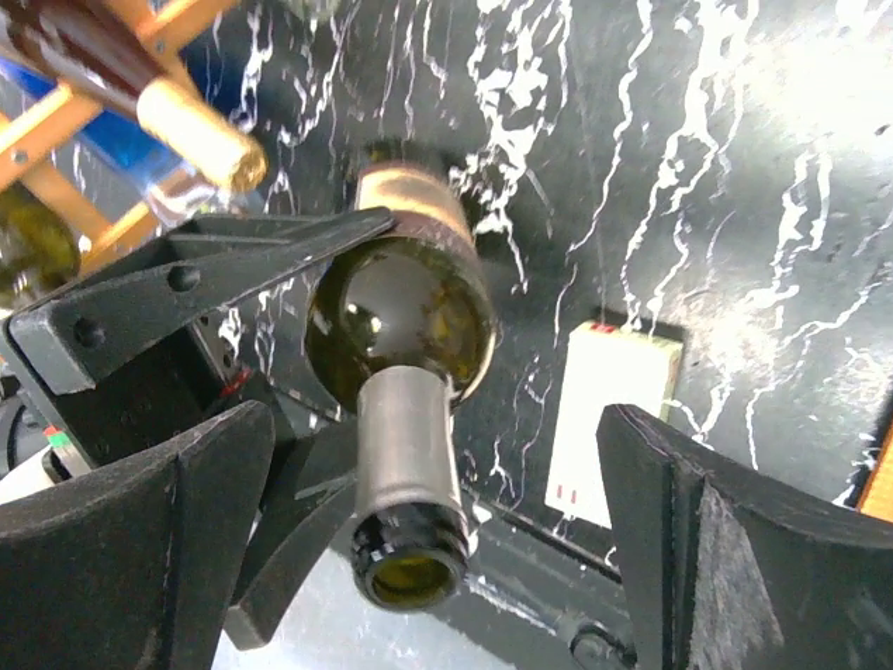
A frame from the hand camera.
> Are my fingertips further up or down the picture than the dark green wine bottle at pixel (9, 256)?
In the picture, the fingertips appear further down.
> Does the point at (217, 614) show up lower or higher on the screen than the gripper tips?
The point at (217, 614) is lower in the camera image.
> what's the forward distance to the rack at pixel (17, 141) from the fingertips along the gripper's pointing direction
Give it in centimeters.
22.9 cm in the pointing direction.
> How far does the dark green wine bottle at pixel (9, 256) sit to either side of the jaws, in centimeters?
27.2 cm left, approximately.
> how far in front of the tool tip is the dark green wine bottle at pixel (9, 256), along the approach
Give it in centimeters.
Approx. 20.1 cm.
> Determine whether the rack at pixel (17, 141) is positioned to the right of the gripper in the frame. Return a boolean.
False
